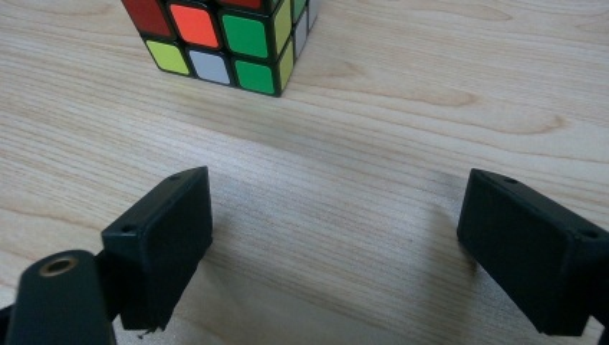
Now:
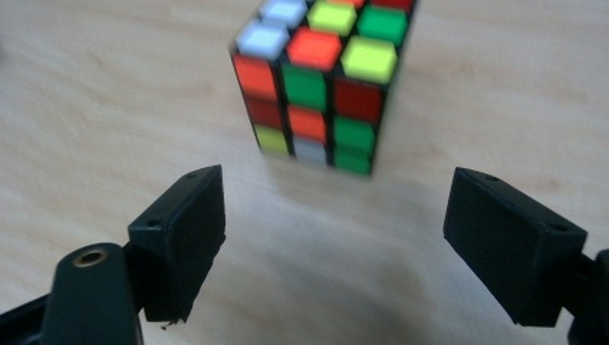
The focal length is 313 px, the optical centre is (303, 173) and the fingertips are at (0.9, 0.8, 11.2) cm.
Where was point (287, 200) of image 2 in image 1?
[196, 128]
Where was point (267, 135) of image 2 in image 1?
[162, 51]
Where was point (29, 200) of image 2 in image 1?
out of view
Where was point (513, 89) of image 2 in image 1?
[439, 9]
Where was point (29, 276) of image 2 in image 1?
out of view
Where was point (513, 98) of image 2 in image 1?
[439, 17]
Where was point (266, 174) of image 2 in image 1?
[168, 100]
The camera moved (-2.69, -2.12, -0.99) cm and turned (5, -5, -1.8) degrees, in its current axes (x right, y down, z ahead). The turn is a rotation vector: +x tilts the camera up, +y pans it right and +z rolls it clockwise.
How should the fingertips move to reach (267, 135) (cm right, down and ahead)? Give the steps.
In image 1: (162, 51)
Lens distortion: small
Corrected for the turn = (162, 51) rotated by (-5, 5, 1.8) degrees = (200, 81)
Parallax in x = 200 − 267 = -67 px
Pixels from centre = 200 − 303 = -103 px
Depth = (focal length × move right − pixels from centre × move ahead) / parallax = (313 × (-2.69) − (-103) × (-0.99)) / (-67) = (-841.97 − 101.97) / (-67) = -943.94 / (-67) = 14.1 cm
Right of the camera = (x − centre x) × depth / focal length = (267 − 303) × 14.1 / 313 = -1.6 cm
Down from the camera = (y − centre y) × depth / focal length = (135 − 173) × 14.1 / 313 = -1.7 cm
From the fingertips = (right, down, depth) − fingertips = (-1.6, -1.7, 14.1) − (0.9, 0.8, 11.2) = (-2.5, -2.5, 2.9) cm
Would closing now pinch that exact spot? no
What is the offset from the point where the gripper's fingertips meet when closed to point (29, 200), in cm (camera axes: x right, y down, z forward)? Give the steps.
In image 1: out of view, so can't triangulate
Depth by eye ≈ 14.6 cm
Right of the camera = (x − centre x) × depth / focal length = (29 − 303) × 14.6 / 313 = -12.8 cm
Down from the camera = (y − centre y) × depth / focal length = (200 − 173) × 14.6 / 313 = 1.3 cm
From the fingertips = (right, down, depth) − fingertips = (-12.8, 1.3, 14.6) − (0.9, 0.8, 11.2) = (-13.7, 0.5, 3.4) cm
Would closing now pinch that exact spot? no
